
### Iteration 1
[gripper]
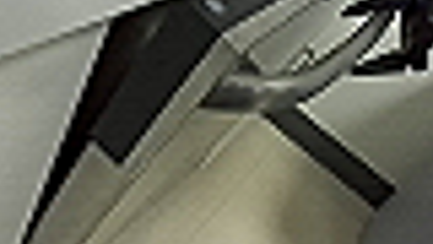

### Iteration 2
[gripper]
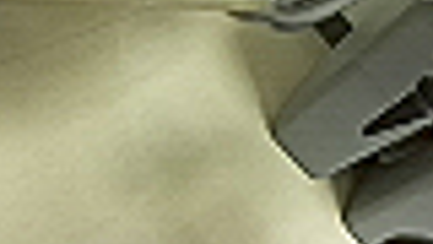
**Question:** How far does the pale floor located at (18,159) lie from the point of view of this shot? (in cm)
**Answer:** 93.9 cm

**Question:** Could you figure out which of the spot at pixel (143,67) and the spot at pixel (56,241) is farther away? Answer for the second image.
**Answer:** the spot at pixel (143,67)

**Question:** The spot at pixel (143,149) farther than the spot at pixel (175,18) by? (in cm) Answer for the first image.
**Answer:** 4.5 cm

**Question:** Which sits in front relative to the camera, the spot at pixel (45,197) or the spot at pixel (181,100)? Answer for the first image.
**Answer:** the spot at pixel (181,100)

